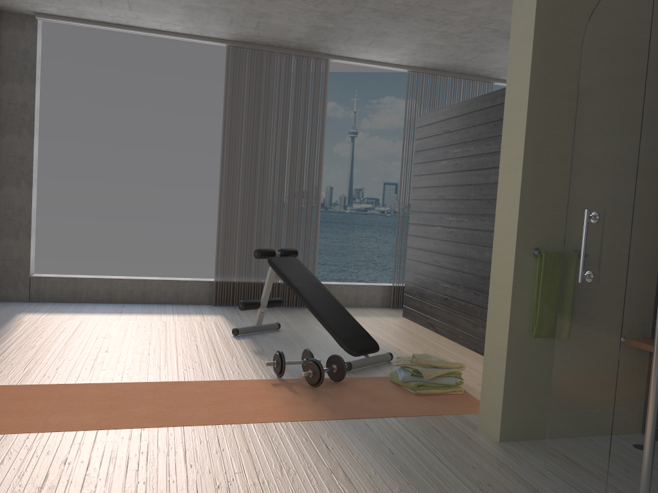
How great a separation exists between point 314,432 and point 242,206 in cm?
363

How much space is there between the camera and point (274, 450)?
8.43ft

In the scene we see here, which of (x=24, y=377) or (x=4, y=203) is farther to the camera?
(x=4, y=203)

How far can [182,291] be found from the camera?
602cm

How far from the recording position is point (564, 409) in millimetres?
2428

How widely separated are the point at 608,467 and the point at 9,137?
5.60 metres

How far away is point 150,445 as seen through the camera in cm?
254

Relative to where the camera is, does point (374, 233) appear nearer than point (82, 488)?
No

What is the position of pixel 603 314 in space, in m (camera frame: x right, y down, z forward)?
(1.08, 0.27, 2.24)

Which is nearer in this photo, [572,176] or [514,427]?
[572,176]

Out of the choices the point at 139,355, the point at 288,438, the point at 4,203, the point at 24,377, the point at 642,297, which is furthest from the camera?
the point at 4,203

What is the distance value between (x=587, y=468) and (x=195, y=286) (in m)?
4.53

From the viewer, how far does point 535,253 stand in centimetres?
279

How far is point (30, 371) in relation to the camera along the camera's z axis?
3.47 metres

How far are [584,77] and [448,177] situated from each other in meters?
2.91

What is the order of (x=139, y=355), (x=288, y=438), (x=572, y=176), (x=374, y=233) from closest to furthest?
(x=572, y=176) → (x=288, y=438) → (x=139, y=355) → (x=374, y=233)

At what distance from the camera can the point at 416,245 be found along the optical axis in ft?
19.4

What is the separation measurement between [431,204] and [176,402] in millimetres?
3366

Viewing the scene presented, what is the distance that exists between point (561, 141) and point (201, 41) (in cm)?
419

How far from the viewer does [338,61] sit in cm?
624

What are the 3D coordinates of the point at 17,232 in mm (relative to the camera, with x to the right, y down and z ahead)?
(-3032, -141, 5539)

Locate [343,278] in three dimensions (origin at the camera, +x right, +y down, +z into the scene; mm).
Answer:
(921, 2027, 36307)

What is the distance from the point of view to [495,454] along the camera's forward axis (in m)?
2.67
